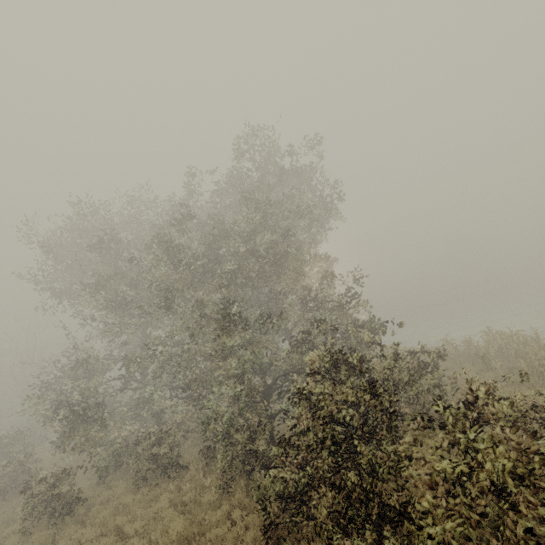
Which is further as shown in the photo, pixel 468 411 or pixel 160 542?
pixel 160 542

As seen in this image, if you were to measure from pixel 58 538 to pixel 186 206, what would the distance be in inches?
550

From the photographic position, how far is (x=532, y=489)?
4.18m

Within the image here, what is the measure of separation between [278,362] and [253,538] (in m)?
5.62

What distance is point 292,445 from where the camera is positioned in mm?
8492

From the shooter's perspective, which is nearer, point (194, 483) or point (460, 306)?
point (194, 483)

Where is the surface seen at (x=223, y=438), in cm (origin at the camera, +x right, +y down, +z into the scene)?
(-192, 654, 1071)

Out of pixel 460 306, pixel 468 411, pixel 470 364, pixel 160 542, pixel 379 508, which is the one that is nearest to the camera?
pixel 379 508

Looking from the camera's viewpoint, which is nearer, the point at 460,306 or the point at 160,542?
the point at 160,542

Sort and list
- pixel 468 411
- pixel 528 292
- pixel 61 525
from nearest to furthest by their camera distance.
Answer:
pixel 468 411, pixel 61 525, pixel 528 292

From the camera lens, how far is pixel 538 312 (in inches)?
1214

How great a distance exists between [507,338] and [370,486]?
16.6 meters

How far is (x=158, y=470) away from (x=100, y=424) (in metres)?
3.51

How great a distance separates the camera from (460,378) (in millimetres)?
15273

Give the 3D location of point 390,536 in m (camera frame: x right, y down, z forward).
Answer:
(2.20, 4.92, 5.09)

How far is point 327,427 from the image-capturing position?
229 inches

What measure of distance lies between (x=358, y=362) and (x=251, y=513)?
6580mm

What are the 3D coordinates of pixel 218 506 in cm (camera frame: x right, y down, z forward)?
(-197, 852, 993)

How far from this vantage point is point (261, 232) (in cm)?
1135

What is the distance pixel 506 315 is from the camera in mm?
34625

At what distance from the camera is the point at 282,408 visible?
40.7ft

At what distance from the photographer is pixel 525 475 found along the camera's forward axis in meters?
4.42
